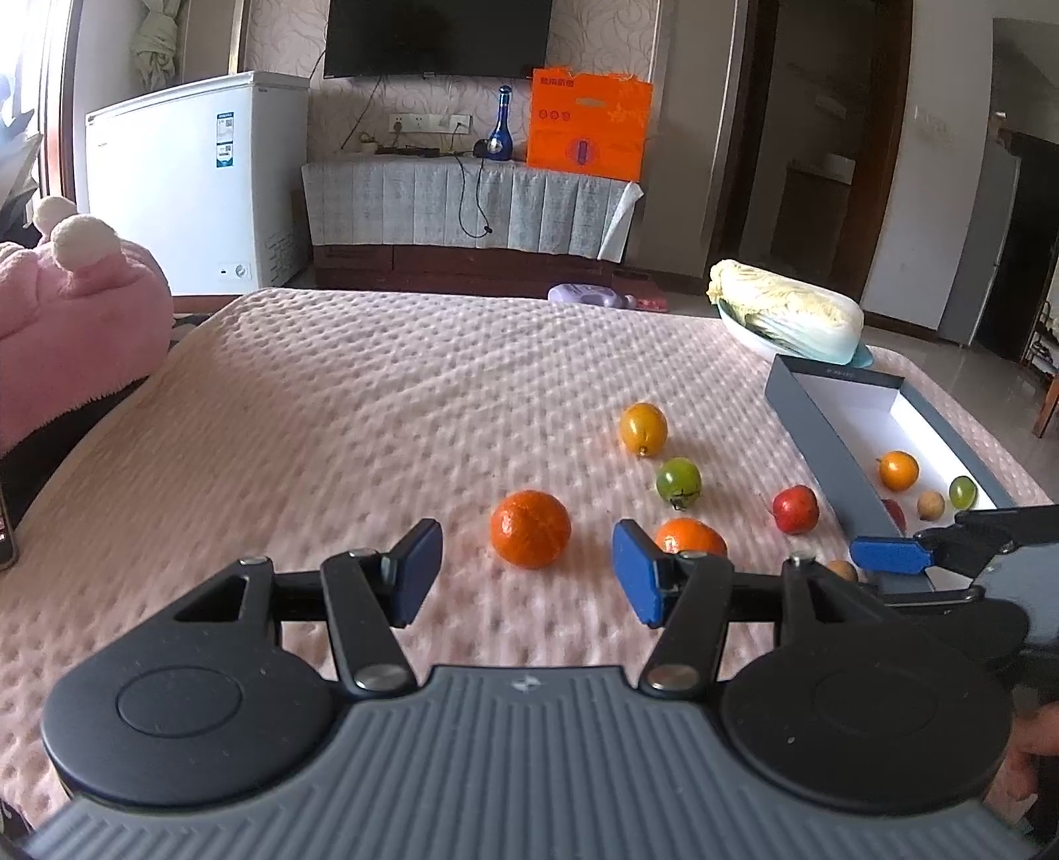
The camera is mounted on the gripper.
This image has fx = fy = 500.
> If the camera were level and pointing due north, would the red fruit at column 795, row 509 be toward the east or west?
east
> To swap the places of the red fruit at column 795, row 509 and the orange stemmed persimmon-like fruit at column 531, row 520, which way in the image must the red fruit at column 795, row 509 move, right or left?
left
